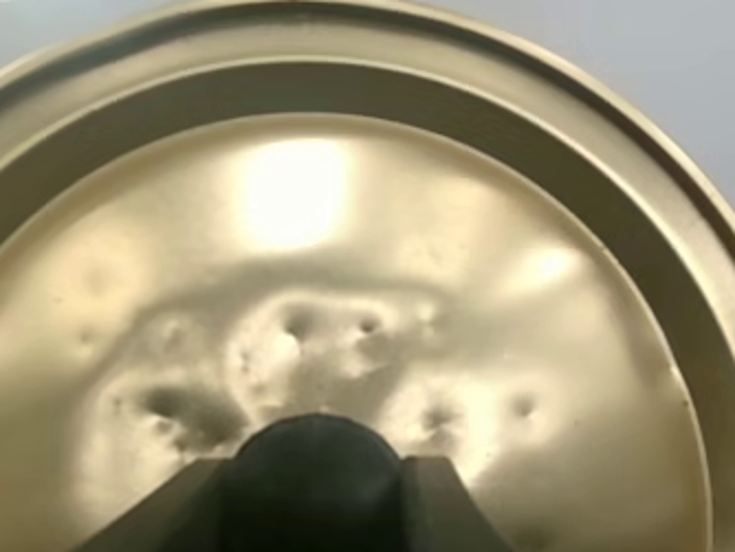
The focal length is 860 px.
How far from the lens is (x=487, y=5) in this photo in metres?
0.433

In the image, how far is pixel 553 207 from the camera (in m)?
0.161

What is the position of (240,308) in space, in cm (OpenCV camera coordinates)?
(-2.2, 0.6, 15.4)

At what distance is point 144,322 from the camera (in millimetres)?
153

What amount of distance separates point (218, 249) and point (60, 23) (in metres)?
0.358

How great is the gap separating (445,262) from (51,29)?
0.372m

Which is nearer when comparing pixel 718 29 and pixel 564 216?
pixel 564 216

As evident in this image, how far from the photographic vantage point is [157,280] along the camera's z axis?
155 mm

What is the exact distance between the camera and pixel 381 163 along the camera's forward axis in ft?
0.533

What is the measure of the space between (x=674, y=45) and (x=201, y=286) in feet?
1.117

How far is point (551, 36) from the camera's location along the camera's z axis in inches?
16.73

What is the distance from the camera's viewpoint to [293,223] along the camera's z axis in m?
0.159

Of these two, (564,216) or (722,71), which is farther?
(722,71)

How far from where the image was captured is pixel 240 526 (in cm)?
11.8

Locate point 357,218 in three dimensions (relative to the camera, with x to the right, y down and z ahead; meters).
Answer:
(-0.002, -0.011, 0.159)

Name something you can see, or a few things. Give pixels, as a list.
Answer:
- gold lid [271,370]
